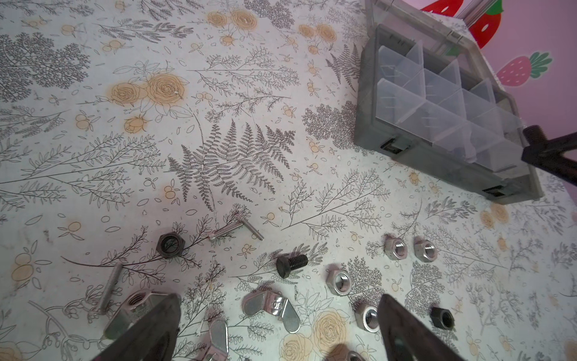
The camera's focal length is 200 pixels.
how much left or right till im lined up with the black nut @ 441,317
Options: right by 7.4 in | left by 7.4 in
right by 7.4 in
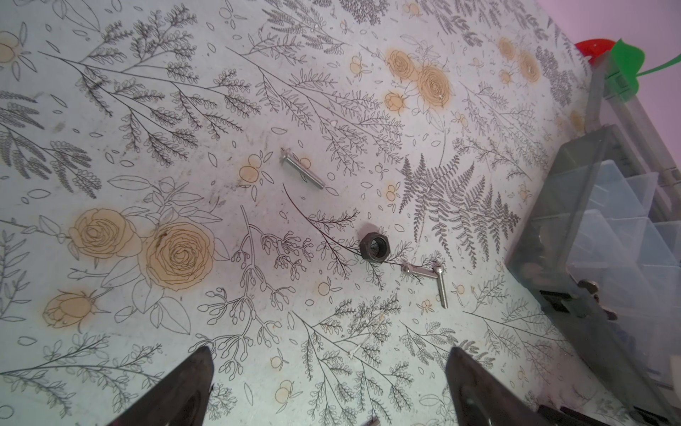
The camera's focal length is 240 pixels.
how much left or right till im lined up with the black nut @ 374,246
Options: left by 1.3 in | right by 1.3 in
right by 1.3 in
